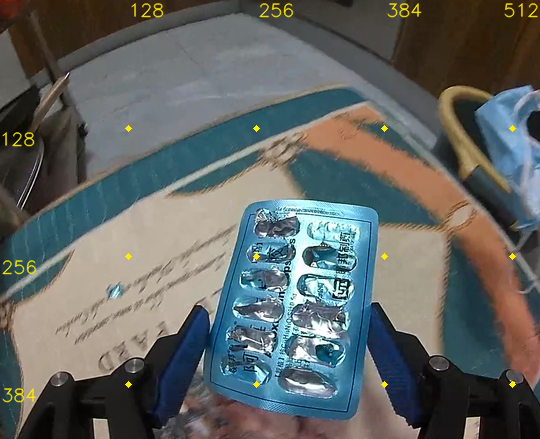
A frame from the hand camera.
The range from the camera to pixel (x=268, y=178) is 23.5 cm.
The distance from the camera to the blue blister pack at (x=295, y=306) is 10.9 cm.
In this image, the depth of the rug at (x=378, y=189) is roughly 22.8 cm.
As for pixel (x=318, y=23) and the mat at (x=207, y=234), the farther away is pixel (x=318, y=23).
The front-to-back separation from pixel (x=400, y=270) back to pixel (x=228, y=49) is 72.8 cm.
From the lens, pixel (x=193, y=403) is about 13.8 cm away.
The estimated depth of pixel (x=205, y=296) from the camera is 18.1 cm.
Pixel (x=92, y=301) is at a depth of 17.4 cm.
